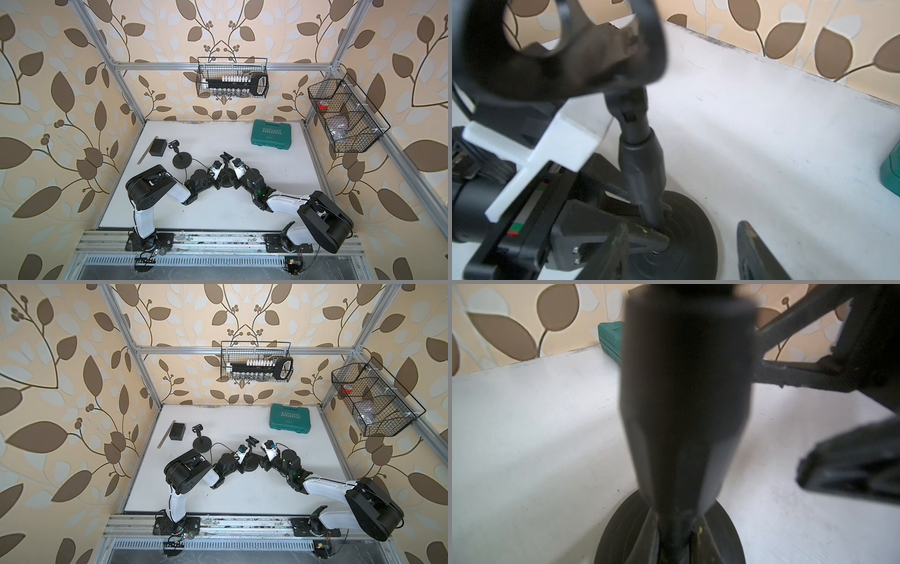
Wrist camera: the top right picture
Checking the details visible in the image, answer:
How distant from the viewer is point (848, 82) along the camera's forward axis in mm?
400

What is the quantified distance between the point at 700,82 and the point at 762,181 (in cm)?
23.0

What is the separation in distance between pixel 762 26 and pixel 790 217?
405 mm

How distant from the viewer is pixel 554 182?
0.458ft

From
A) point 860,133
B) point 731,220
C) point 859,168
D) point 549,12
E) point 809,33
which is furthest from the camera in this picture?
point 549,12

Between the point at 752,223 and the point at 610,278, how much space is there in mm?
187

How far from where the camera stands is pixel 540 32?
1.873 feet

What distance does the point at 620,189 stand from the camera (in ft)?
0.539

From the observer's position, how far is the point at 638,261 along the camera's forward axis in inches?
7.97

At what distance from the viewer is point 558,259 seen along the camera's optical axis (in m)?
0.133

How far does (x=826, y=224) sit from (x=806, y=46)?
1.172 ft

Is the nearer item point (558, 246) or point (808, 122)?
point (558, 246)

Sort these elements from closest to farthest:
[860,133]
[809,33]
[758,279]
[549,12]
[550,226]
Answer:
[758,279], [550,226], [860,133], [809,33], [549,12]

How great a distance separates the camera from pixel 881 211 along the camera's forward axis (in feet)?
0.752

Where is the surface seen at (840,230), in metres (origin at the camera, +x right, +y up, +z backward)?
(0.180, -0.090, -0.219)

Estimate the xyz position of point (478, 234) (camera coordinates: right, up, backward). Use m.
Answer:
(-0.121, -0.053, -0.128)

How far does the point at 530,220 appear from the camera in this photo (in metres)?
0.119

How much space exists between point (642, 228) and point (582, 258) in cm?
4.4

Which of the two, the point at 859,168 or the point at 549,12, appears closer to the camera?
the point at 859,168

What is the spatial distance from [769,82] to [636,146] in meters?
0.383

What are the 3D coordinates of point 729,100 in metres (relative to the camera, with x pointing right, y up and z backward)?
(0.101, 0.071, -0.365)

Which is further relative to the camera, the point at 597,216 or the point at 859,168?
the point at 859,168

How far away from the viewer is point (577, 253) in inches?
5.30
